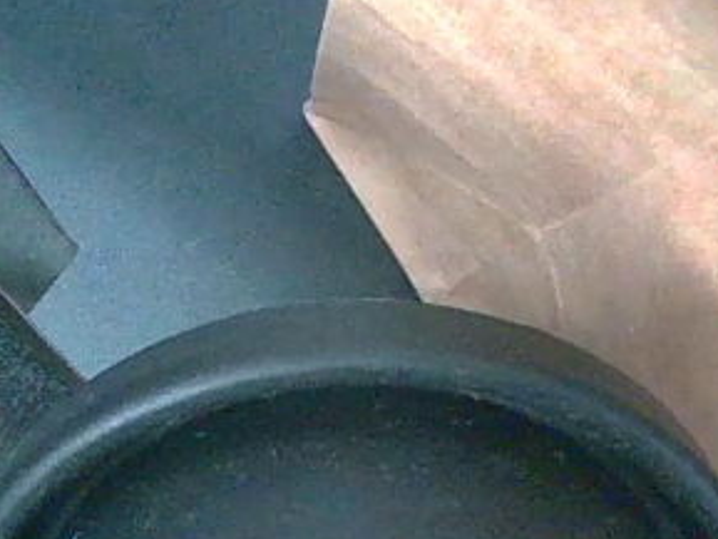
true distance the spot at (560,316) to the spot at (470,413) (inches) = 5
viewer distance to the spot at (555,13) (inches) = 5
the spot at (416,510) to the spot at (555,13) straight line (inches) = 3
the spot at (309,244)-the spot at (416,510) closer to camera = spot at (416,510)
